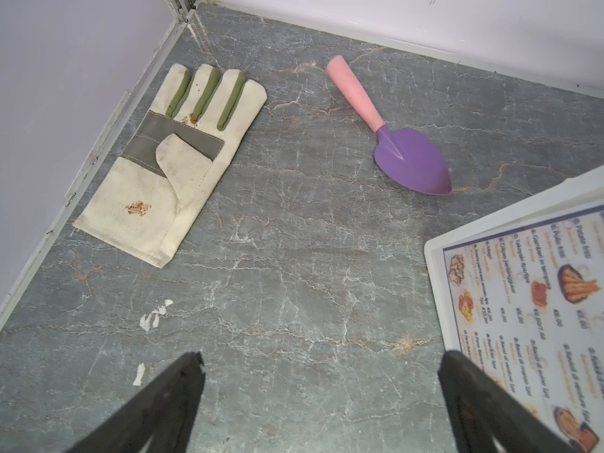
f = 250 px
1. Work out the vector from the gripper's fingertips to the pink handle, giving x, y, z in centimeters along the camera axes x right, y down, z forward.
(2.9, -23.1, 22.5)
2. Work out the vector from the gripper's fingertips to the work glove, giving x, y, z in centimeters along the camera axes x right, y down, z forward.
(-20.5, -7.4, 21.5)
